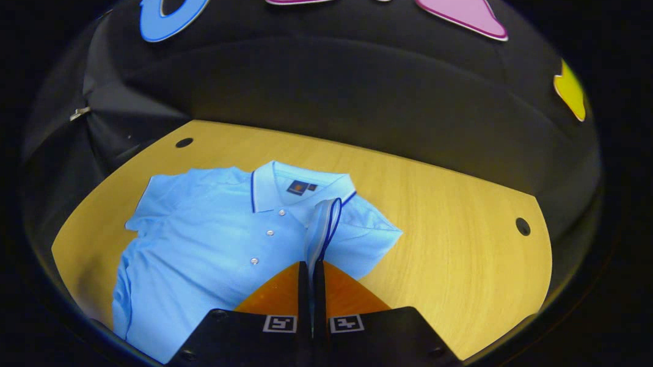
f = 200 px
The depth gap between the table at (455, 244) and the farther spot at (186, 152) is 149 mm.
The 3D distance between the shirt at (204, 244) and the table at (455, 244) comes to 339 mm.
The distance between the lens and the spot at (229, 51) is 264 mm.
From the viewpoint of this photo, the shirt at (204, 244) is 207 mm away.
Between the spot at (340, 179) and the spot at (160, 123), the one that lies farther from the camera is the spot at (160, 123).
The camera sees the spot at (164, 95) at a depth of 351 mm.
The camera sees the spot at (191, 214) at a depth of 242 mm.
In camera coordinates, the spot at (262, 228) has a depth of 242 mm.
